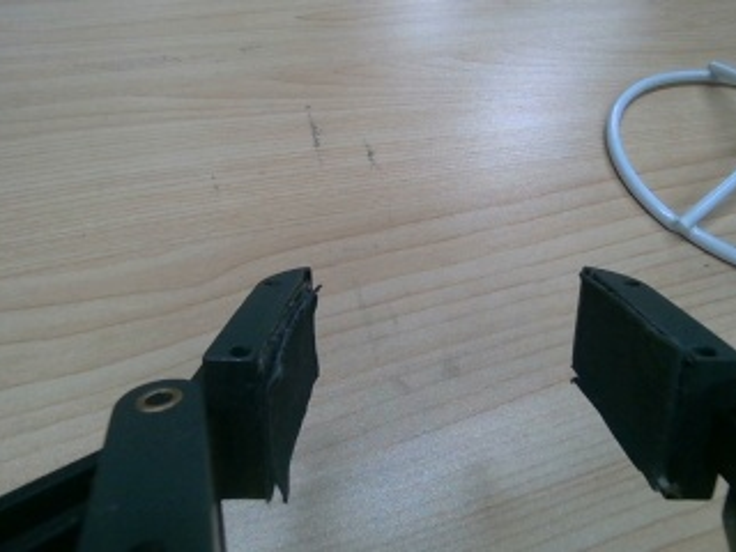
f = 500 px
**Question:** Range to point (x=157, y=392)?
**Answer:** 2.7 inches

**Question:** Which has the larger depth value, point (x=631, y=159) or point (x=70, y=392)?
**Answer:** Point (x=631, y=159)

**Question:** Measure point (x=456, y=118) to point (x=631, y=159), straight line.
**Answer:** 3.1 inches

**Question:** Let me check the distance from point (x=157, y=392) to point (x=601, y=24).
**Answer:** 12.4 inches

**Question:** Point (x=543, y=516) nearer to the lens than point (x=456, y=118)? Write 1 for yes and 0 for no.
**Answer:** 1

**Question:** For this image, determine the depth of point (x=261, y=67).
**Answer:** 9.7 inches

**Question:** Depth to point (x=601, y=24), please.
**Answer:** 11.2 inches

